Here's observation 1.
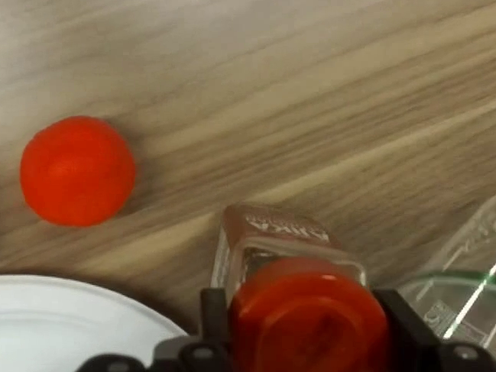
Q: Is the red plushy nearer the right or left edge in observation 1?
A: Left.
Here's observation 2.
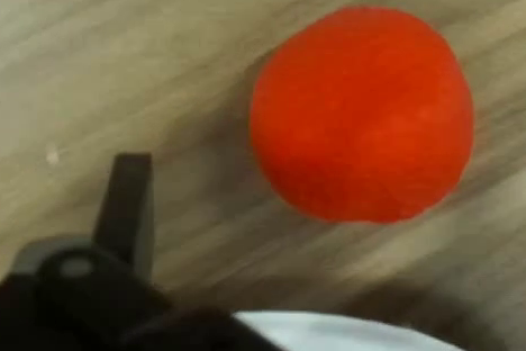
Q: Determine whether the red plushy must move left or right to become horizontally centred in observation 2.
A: Left.
